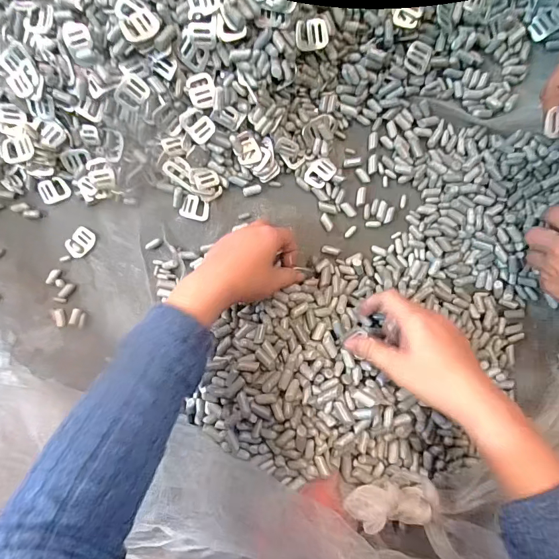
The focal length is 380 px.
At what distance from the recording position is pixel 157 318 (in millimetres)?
273

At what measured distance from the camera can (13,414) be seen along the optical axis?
0.356m

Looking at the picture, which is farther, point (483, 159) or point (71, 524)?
point (483, 159)

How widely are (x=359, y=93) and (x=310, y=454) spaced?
38.0 cm

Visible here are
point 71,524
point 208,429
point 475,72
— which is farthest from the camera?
point 475,72

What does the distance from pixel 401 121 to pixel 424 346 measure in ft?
0.847

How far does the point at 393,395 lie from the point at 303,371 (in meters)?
0.087

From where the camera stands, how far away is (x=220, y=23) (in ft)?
1.120

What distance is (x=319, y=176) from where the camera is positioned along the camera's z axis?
16.28 inches

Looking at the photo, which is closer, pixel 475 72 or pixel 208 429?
pixel 208 429

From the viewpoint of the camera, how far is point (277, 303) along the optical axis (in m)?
0.387

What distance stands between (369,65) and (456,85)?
105 millimetres

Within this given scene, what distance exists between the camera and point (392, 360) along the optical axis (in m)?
0.313

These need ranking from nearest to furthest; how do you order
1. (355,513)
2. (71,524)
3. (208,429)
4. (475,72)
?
1. (71,524)
2. (355,513)
3. (208,429)
4. (475,72)

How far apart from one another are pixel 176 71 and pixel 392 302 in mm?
304

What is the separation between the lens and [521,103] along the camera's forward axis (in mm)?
409

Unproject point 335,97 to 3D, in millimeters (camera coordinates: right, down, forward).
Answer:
(61, -199, 411)

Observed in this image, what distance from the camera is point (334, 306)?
395mm

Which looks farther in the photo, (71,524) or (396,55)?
(396,55)

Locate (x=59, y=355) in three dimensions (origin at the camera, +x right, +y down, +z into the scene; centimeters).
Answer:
(-25.0, 8.6, 42.7)

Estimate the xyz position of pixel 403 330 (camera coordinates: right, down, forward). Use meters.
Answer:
(0.104, 0.042, 0.314)

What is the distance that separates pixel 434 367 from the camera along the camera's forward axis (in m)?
0.293

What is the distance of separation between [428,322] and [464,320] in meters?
0.125
